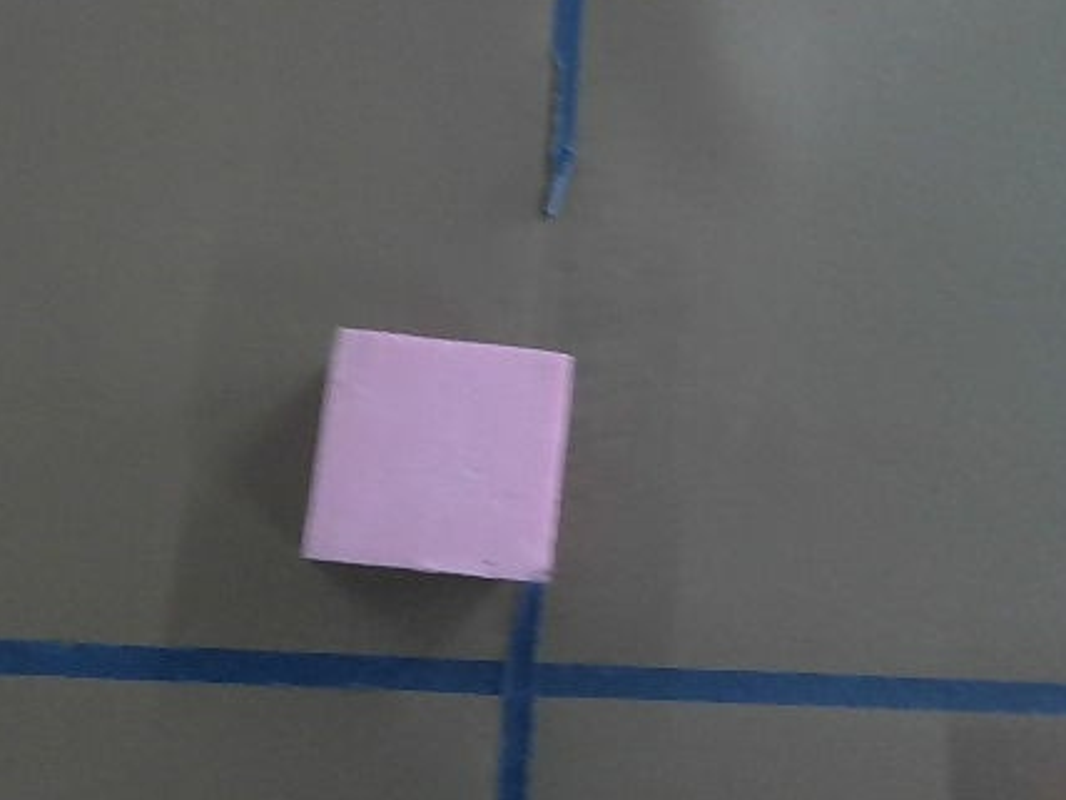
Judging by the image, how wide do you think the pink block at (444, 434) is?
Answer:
62 millimeters wide.
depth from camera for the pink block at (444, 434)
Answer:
Somewhere near 294 millimeters.
